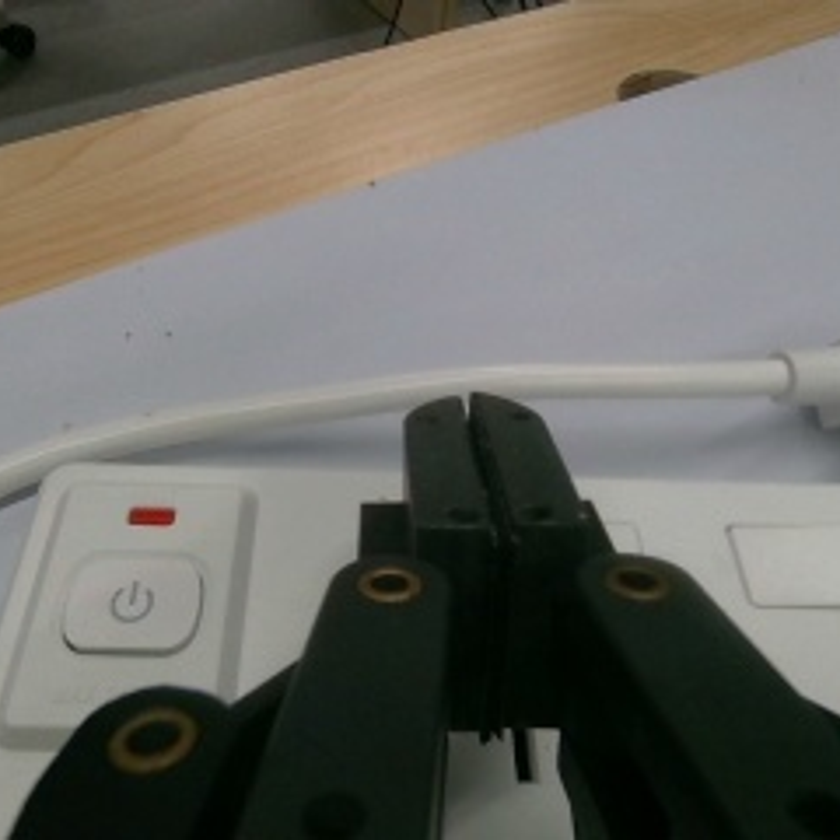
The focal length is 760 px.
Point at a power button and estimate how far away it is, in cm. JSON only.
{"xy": [134, 607], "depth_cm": 10.2}
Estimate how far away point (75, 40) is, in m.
1.481
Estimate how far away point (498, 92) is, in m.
0.280
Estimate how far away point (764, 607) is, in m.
0.109
